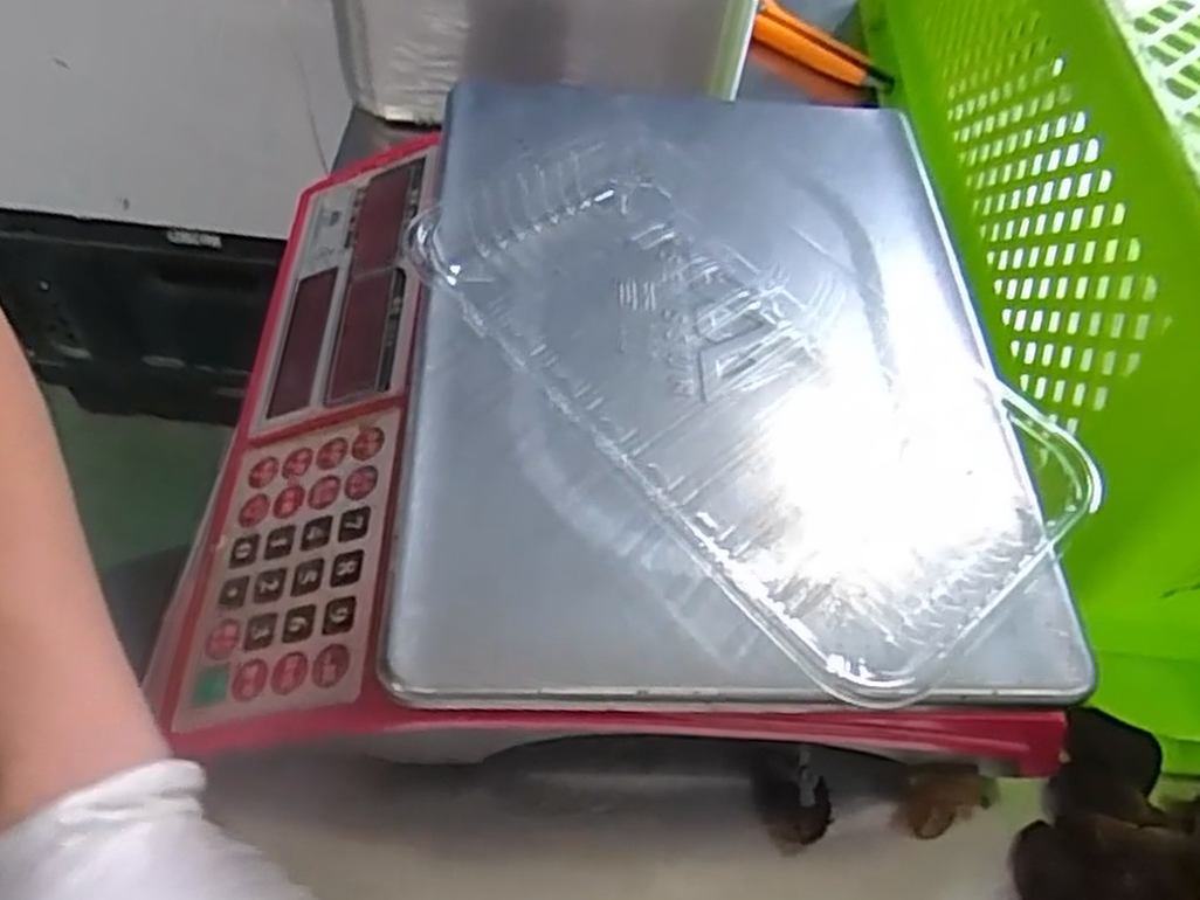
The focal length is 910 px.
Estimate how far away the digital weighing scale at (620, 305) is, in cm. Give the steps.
Opposite edges: (146, 677), (1095, 671)
Real span ≈ 37.9 cm
Apparent span = √((1095 − 146)² + (677 − 671)²) = 949 px
Depth = focal length × real span / apparent span = 910 × 37.9 / 949 = 36.3 cm
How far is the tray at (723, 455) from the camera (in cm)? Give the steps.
Opposite edges: (547, 158), (1003, 622)
Real span ≈ 22.8 cm
Apparent span = √((1003 − 547)² + (622 − 158)²) = 651 px
Depth = focal length × real span / apparent span = 910 × 22.8 / 651 = 31.9 cm
